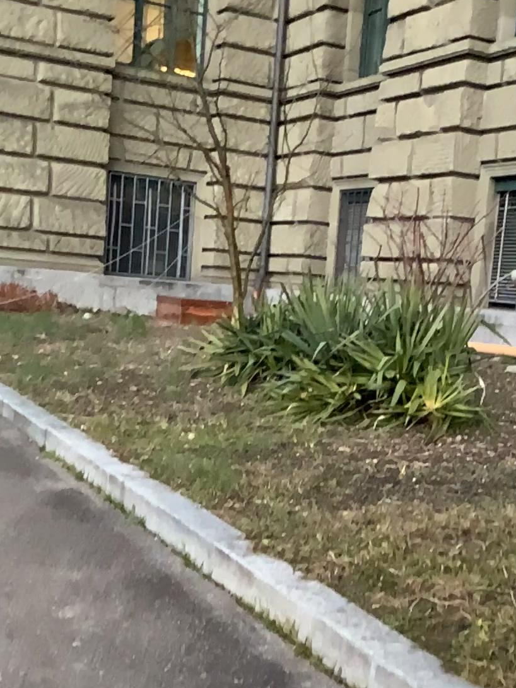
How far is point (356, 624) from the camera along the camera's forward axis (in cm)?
261

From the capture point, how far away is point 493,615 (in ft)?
8.51

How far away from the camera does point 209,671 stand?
100 inches

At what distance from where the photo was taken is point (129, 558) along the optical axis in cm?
347

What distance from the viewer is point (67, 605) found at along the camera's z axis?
2.96 m

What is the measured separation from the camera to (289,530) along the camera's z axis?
344 centimetres

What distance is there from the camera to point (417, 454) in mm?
4555

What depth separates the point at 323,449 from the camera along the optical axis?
4.77 metres

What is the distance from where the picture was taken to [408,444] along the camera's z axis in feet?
15.8
